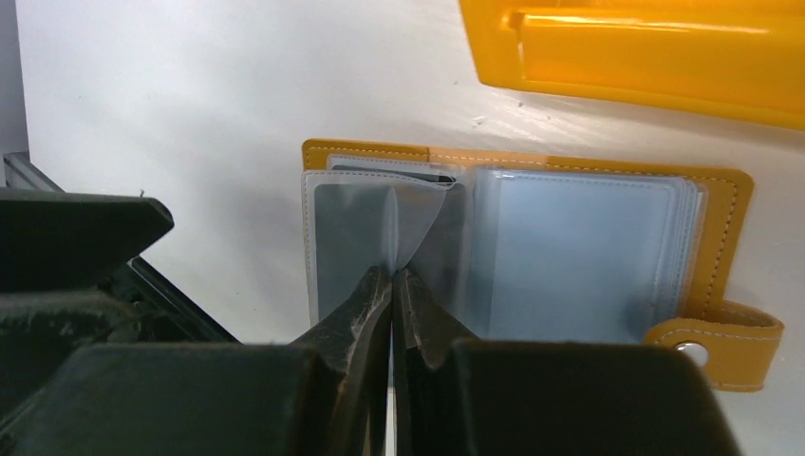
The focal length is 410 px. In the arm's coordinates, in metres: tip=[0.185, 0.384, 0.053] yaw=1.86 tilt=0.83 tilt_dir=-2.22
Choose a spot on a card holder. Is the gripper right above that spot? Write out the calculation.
Card holder: pixel (736, 332)
Going straight down, the gripper lands at: (395, 275)
Gap right in the picture ~ 0.103 m
Gap up in the picture ~ -0.006 m
Picture right, in the arm's axes = (cos(yaw), sin(yaw)) = (cos(1.86), sin(1.86)) = (-0.285, 0.958)
Picture up, in the arm's axes = (-sin(yaw), cos(yaw)) = (-0.958, -0.285)
Move = gap right * picture right + gap up * picture up = 0.103 * (-0.285, 0.958) + (-0.006) * (-0.958, -0.285) = (-0.024, 0.100) m
New position = tip + move = (0.185, 0.384) + (-0.024, 0.100) = (0.161, 0.484) m
Distance to move = sqrt((-0.024)**2 + 0.100**2) = 0.103 m
Lined up (within 0.02 m)? 0.103 >= 0.02, so no
